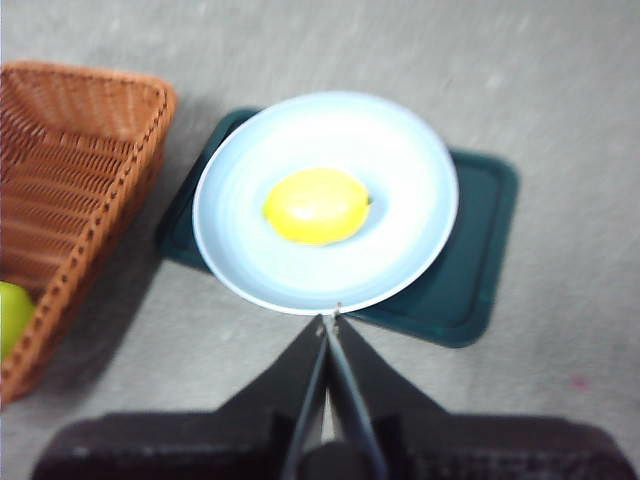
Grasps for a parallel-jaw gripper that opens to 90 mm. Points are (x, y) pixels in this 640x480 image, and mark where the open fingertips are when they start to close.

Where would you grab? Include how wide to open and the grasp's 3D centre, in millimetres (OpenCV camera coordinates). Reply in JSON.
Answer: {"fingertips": [[257, 230], [377, 206]], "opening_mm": 90, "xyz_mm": [-8, -15, 330]}

